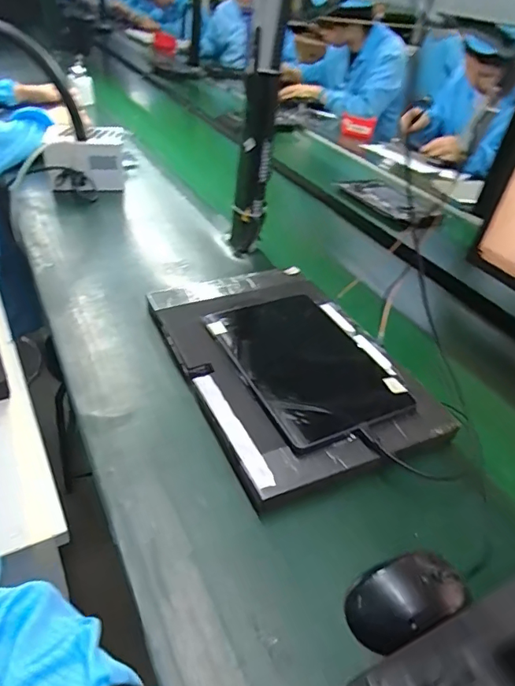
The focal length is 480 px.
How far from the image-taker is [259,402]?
0.544m

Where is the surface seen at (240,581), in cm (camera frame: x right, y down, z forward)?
(-1.5, 20.8, 41.9)

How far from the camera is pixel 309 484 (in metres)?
0.479

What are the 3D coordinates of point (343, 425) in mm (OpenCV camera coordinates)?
(94, 89, 525)

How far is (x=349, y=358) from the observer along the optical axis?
606 millimetres

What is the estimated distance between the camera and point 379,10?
1661 millimetres

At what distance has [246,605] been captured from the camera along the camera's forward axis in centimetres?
40.4

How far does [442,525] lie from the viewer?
47.3 cm

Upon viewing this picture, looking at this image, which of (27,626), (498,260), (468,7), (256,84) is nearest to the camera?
(27,626)

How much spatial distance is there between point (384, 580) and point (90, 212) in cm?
82.3

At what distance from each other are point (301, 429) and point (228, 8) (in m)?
2.494

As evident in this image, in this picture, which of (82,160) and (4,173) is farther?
(4,173)

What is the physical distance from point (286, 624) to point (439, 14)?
57.0 centimetres

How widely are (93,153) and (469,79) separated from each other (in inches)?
43.07

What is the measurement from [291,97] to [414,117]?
0.517 meters

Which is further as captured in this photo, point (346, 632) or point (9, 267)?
point (9, 267)

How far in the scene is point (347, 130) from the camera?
158.2 cm

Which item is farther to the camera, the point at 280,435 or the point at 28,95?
the point at 28,95

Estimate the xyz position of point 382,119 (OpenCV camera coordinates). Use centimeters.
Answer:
(53.4, -95.5, 206.4)

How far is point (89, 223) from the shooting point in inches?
35.94

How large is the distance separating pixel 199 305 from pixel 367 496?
1.149 feet

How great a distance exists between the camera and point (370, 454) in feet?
1.672

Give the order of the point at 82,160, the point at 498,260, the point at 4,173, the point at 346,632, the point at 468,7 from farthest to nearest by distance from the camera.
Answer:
the point at 4,173 > the point at 82,160 > the point at 498,260 > the point at 468,7 > the point at 346,632
